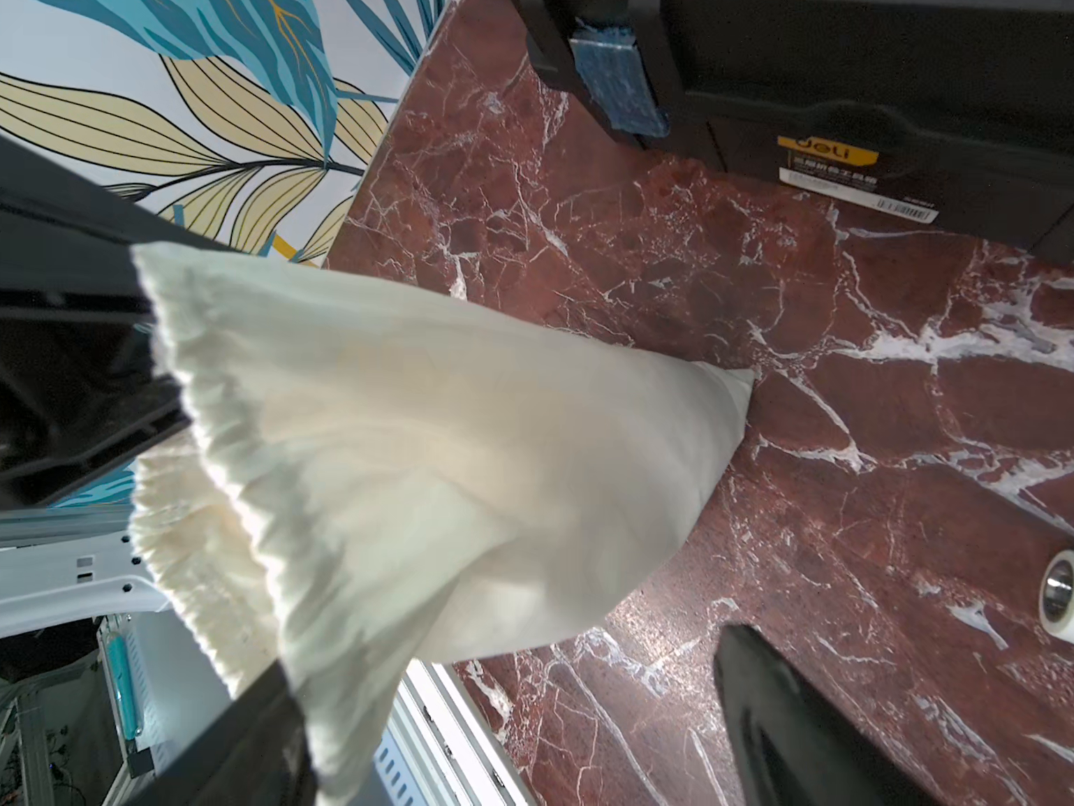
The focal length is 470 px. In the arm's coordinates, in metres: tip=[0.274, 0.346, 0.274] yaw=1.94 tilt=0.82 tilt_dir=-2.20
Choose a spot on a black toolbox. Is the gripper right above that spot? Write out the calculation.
Black toolbox: at (987, 103)
Spot straight below the gripper: (724, 532)
Offset right in the picture ≈ 0.121 m
Offset up in the picture ≈ 0.159 m
Picture right, in the arm's axes = (cos(yaw), sin(yaw)) = (cos(1.94), sin(1.94)) = (-0.361, 0.933)
Picture up, in the arm's axes = (-sin(yaw), cos(yaw)) = (-0.933, -0.361)
Move = offset right × picture right + offset up × picture up = 0.121 × (-0.361, 0.933) + 0.159 × (-0.933, -0.361) = (-0.192, 0.055) m
New position = tip + move = (0.274, 0.346) + (-0.192, 0.055) = (0.082, 0.401) m
Distance to move = √((-0.192)² + 0.055²) = 0.200 m
Lined up (within 0.02 m)? 0.200 ≥ 0.02, so no
